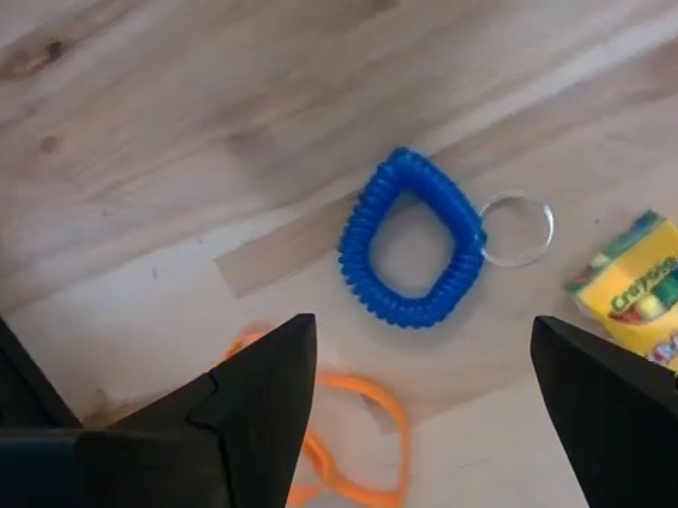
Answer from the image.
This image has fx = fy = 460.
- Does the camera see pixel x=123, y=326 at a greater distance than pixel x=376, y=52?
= yep
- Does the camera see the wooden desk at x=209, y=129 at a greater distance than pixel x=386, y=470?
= nope
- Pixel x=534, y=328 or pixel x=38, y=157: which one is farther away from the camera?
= pixel x=38, y=157
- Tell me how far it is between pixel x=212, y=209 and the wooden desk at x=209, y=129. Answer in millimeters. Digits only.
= 26
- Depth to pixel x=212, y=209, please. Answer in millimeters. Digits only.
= 156
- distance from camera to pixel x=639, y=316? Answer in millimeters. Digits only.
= 133
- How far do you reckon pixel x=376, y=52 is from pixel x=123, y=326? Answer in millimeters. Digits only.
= 129
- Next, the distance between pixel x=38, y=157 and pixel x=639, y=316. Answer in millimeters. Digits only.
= 199
